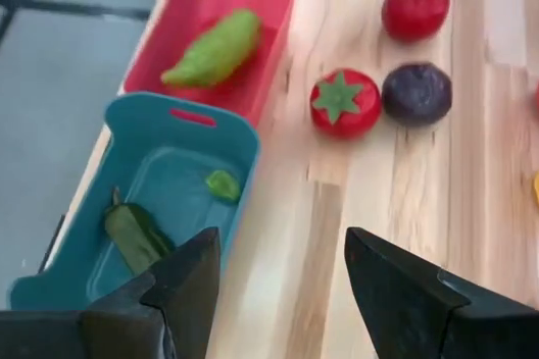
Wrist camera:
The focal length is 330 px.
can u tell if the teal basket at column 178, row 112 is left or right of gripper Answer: Left.
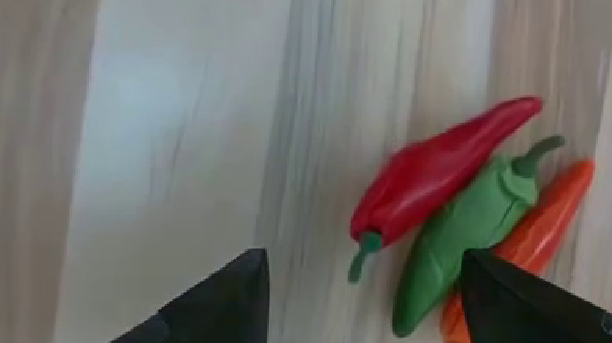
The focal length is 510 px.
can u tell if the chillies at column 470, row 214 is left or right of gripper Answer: Right.
